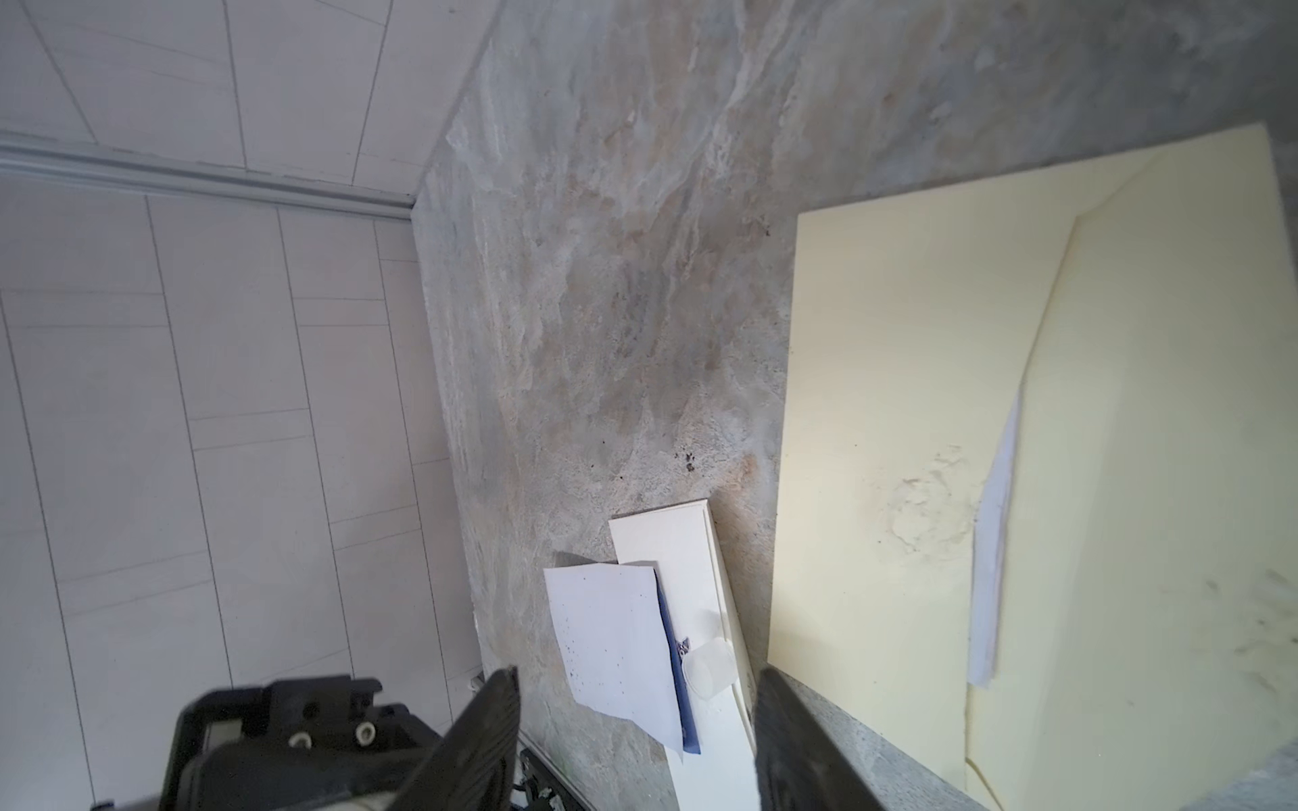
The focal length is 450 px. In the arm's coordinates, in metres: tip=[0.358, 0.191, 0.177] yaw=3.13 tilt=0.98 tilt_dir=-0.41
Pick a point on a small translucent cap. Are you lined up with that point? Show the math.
Small translucent cap: at (708, 671)
Spot straight below the gripper: (924, 536)
Error right in the image ~ -0.107 m
Error up in the image ~ -0.109 m
Image right, in the arm's axes = (cos(yaw), sin(yaw)) = (cos(3.13), sin(3.13)) = (-1.000, 0.012)
Image up, in the arm's axes = (-sin(yaw), cos(yaw)) = (-0.012, -1.000)
Move = error right * image right + error up * image up = -0.107 * (-1.000, 0.012) + (-0.109) * (-0.012, -1.000) = (0.108, 0.108) m
Target = tip + move = (0.358, 0.191) + (0.108, 0.108) = (0.466, 0.299) m
Distance to move = sqrt(0.108**2 + 0.108**2) = 0.153 m
Lined up (within 0.02 m)? 0.153 >= 0.02, so no
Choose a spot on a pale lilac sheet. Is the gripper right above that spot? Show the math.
Pale lilac sheet: at (610, 632)
Spot straight below the gripper: (924, 536)
Error right in the image ~ -0.224 m
Error up in the image ~ -0.143 m
Image right, in the arm's axes = (cos(yaw), sin(yaw)) = (cos(3.13), sin(3.13)) = (-1.000, 0.012)
Image up, in the arm's axes = (-sin(yaw), cos(yaw)) = (-0.012, -1.000)
Move = error right * image right + error up * image up = -0.224 * (-1.000, 0.012) + (-0.143) * (-0.012, -1.000) = (0.226, 0.140) m
Target = tip + move = (0.358, 0.191) + (0.226, 0.140) = (0.584, 0.331) m
Distance to move = sqrt(0.226**2 + 0.140**2) = 0.266 m
Lined up (within 0.02 m)? 0.266 >= 0.02, so no
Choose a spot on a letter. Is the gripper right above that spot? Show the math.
Letter: at (992, 561)
Spot straight below the gripper: (924, 536)
Error right in the image ~ 0.022 m
Error up in the image ~ -0.003 m
Image right, in the arm's axes = (cos(yaw), sin(yaw)) = (cos(3.13), sin(3.13)) = (-1.000, 0.012)
Image up, in the arm's axes = (-sin(yaw), cos(yaw)) = (-0.012, -1.000)
Move = error right * image right + error up * image up = 0.022 * (-1.000, 0.012) + (-0.003) * (-0.012, -1.000) = (-0.022, 0.003) m
Target = tip + move = (0.358, 0.191) + (-0.022, 0.003) = (0.336, 0.194) m
Distance to move = sqrt((-0.022)**2 + 0.003**2) = 0.022 m
Lined up (within 0.02 m)? 0.022 >= 0.02, so no
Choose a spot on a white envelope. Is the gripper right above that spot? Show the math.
White envelope: at (668, 541)
Spot straight below the gripper: (924, 536)
Error right in the image ~ -0.154 m
Error up in the image ~ -0.048 m
Image right, in the arm's axes = (cos(yaw), sin(yaw)) = (cos(3.13), sin(3.13)) = (-1.000, 0.012)
Image up, in the arm's axes = (-sin(yaw), cos(yaw)) = (-0.012, -1.000)
Move = error right * image right + error up * image up = -0.154 * (-1.000, 0.012) + (-0.048) * (-0.012, -1.000) = (0.155, 0.046) m
Target = tip + move = (0.358, 0.191) + (0.155, 0.046) = (0.513, 0.237) m
Distance to move = sqrt(0.155**2 + 0.046**2) = 0.162 m
Lined up (within 0.02 m)? 0.162 >= 0.02, so no
